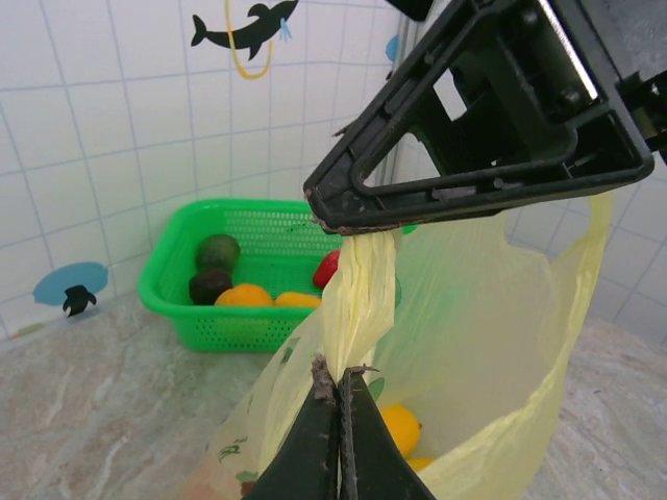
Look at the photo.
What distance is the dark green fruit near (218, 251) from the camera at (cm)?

I'd say 59 centimeters.

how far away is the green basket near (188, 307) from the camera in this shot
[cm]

About 42 centimeters from the camera.

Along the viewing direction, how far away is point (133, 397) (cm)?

Point (133, 397) sits about 44 centimeters away.

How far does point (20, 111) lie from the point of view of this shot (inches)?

Depth: 17 inches.

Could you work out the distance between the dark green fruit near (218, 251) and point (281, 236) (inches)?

I get 4 inches.

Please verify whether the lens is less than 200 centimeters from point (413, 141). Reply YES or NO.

YES.

